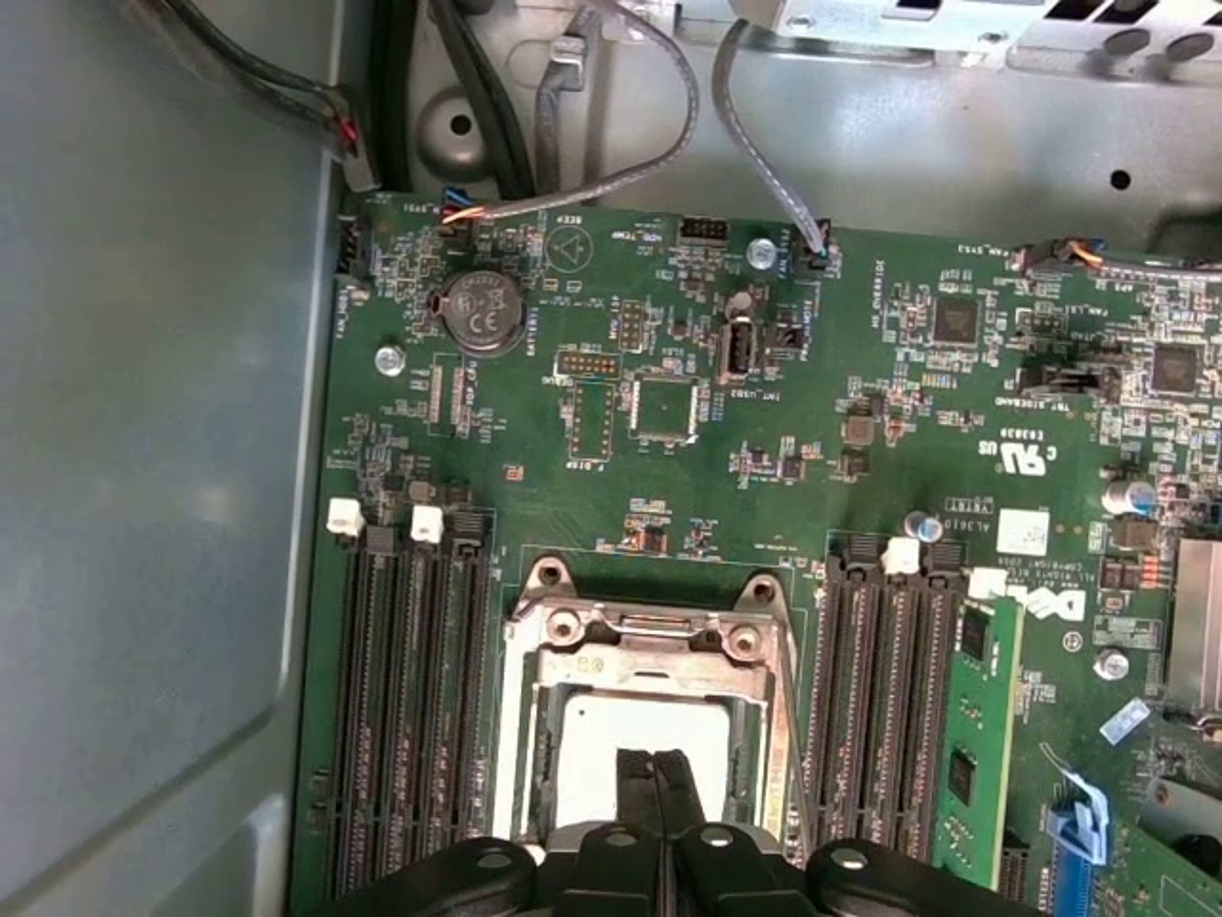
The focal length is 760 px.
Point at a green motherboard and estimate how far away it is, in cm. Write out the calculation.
Position in the image: (919, 428)
Edges: (316, 551), (1171, 607)
Apparent span = √((1171 − 316)² + (607 − 551)²) = 857 px
True span ≈ 22.6 cm
Distance from the camera = focal length × true span ÷ apparent span = 760 × 22.6 ÷ 857 = 20.0 cm
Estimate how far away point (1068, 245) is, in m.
0.178
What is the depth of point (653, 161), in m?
0.177
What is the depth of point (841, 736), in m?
0.197
